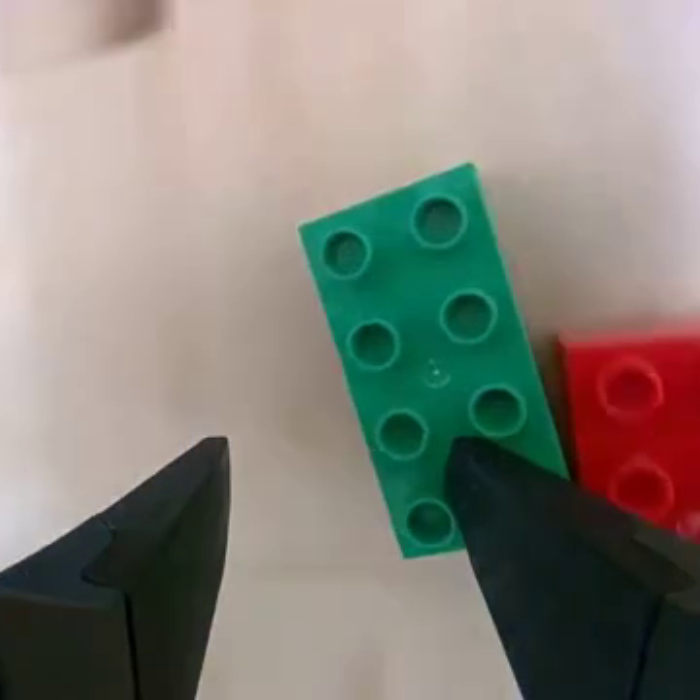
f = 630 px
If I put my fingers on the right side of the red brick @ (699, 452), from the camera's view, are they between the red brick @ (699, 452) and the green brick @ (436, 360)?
no
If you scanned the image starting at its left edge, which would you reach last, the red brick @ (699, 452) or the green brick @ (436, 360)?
the red brick
